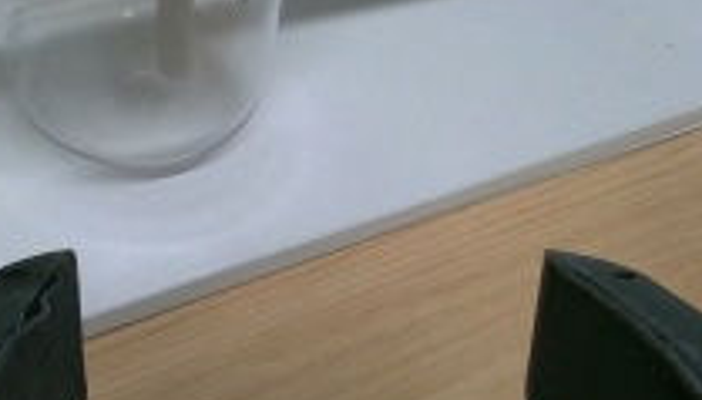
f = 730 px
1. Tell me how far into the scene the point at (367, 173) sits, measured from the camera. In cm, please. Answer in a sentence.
The distance from the camera to the point at (367, 173) is 21.7 cm.
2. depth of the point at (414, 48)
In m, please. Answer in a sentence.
Measured from the camera, the point at (414, 48) is 0.260 m away.
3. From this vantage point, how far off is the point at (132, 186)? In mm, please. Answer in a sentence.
The camera sees the point at (132, 186) at a depth of 193 mm.
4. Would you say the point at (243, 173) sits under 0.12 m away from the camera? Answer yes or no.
no
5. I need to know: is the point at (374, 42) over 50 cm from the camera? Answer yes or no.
no
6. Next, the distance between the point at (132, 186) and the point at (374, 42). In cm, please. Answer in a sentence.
distance from the point at (132, 186) to the point at (374, 42) is roughly 10.5 cm
